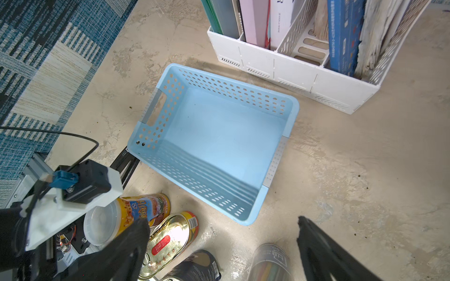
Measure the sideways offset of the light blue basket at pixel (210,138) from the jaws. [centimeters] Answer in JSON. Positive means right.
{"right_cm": -3.3}

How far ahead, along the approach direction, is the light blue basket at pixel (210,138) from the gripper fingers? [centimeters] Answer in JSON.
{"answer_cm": 28.4}

